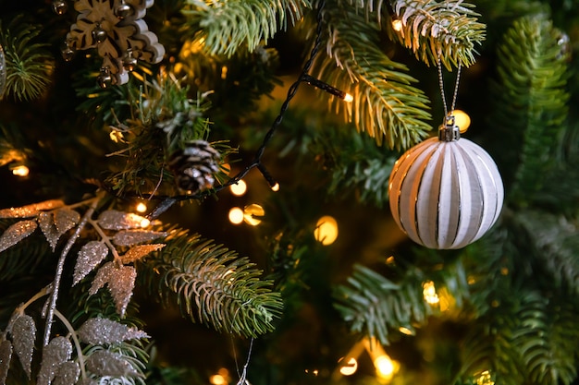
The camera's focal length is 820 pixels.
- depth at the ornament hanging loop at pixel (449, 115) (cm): 46.5
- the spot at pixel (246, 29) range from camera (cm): 40.9
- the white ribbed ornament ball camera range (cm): 45.3
